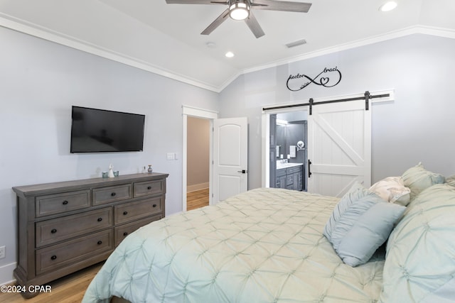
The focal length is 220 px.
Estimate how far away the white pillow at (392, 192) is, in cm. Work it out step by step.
Edge pixels: (369, 188), (410, 199)
True size ~ 27.9 cm
Size in pixels = sqrt((410 - 369)**2 + (199 - 188)**2) = 42 px
Distance from the camera = focal length * true size / size in pixels = 220 * 27.9 / 42 = 146.1 cm
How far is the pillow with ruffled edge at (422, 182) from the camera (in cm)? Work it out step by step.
Edge pixels: (410, 197), (444, 177)
True size ~ 28.6 cm
Size in pixels = sqrt((444 - 410)**2 + (197 - 177)**2) = 39 px
Distance from the camera = focal length * true size / size in pixels = 220 * 28.6 / 39 = 161.3 cm
